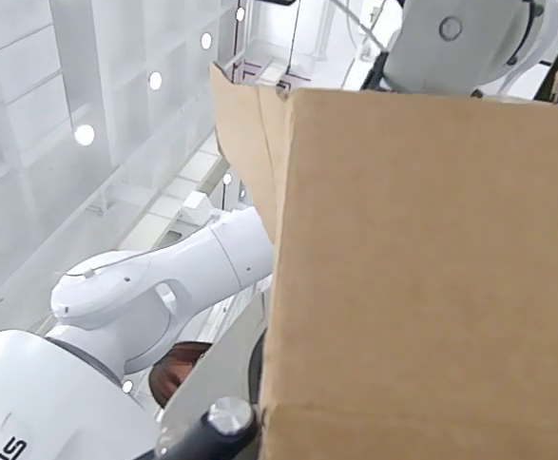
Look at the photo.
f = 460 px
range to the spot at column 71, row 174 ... 523.8 centimeters
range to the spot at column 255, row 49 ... 698.2 centimeters
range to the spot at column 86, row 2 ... 471.6 centimeters
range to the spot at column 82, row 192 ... 536.8 centimeters
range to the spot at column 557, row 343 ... 5.9 centimeters
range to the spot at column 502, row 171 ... 8.2 centimeters
